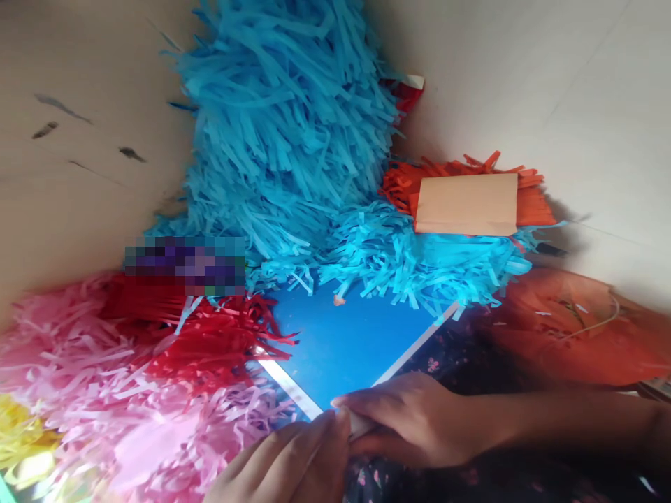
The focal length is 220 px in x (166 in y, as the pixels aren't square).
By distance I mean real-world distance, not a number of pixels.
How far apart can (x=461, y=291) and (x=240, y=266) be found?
0.414 m

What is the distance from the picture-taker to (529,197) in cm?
36.0

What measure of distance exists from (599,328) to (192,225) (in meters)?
0.962

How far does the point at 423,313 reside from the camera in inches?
13.77

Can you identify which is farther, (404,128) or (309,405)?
(404,128)

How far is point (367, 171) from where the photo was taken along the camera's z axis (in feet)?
1.348

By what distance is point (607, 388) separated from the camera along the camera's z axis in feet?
1.339

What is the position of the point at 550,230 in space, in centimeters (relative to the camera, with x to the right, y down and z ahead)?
(48.7, -6.3, 44.0)

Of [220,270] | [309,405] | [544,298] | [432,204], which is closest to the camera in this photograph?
[309,405]

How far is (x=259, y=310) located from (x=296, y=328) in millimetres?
84

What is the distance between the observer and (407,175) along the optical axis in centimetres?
44.9

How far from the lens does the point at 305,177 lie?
36.8 centimetres

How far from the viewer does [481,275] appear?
33.3cm

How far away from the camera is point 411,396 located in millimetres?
191

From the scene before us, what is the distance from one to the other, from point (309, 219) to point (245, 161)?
0.499 ft

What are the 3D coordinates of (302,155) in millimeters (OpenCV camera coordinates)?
(-48, -197, 348)

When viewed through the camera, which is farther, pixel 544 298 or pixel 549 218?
pixel 544 298

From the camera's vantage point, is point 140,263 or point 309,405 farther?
point 140,263

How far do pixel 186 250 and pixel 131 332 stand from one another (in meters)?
0.238

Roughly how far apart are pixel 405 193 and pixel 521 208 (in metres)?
0.219

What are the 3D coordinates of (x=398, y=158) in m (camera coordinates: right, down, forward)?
(0.154, -0.300, 0.516)

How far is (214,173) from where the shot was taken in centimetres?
40.7

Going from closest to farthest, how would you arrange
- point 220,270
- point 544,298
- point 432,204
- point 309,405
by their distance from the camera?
point 309,405 → point 432,204 → point 220,270 → point 544,298
